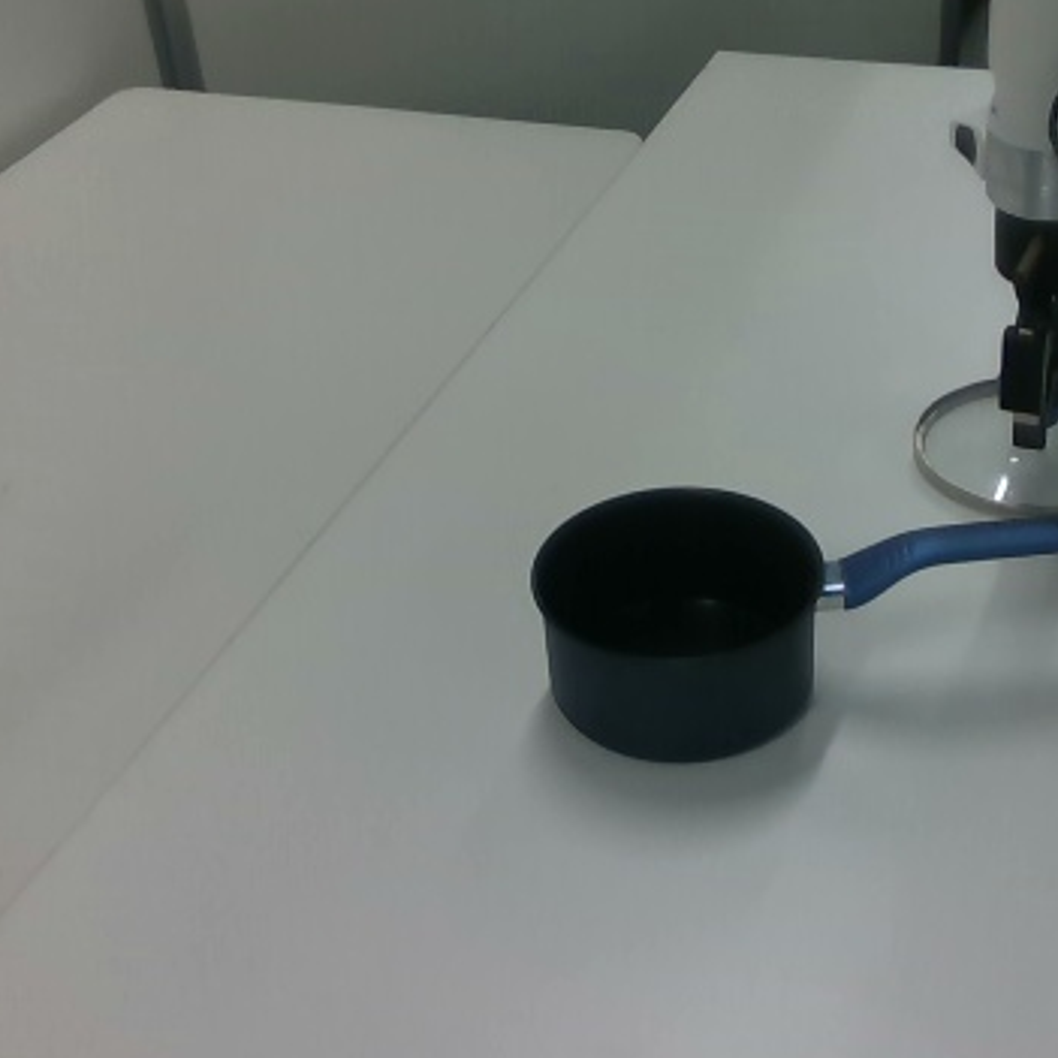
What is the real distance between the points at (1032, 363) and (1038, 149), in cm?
13.8
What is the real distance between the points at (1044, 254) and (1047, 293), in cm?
2.8
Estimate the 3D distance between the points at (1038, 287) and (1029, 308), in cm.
1.7
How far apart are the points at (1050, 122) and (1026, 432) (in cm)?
21.9
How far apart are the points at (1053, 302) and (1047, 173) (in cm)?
9.7
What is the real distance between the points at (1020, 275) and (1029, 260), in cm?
1.4
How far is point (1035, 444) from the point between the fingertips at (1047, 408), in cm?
5.5
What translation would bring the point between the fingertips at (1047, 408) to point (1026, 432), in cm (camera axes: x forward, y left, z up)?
-4.8, 2.5, -2.0
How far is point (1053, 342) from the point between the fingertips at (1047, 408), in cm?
8.1
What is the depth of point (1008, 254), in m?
1.171
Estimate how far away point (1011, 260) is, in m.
1.171
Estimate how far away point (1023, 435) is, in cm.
122.3
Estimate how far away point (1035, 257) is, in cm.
115.6
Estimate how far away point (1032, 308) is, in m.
1.180
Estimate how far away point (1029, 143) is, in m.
1.103
